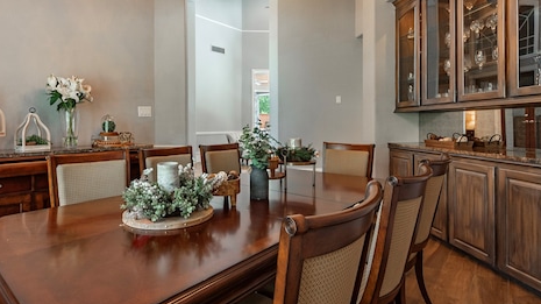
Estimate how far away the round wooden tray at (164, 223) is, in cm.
123.6
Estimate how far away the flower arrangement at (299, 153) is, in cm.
198.9
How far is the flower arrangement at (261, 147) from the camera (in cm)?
160.5
